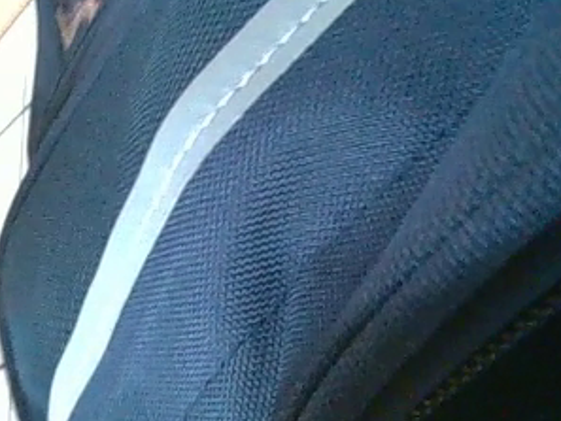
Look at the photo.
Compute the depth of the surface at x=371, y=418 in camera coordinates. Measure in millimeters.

Around 73 mm

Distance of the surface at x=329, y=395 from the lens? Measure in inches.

Around 2.9 in

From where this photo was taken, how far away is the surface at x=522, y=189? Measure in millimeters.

Around 66 mm

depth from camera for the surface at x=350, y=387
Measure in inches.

Around 2.9 in

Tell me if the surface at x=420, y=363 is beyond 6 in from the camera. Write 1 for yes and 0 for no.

0

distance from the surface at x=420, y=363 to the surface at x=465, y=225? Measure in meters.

Around 0.014 m

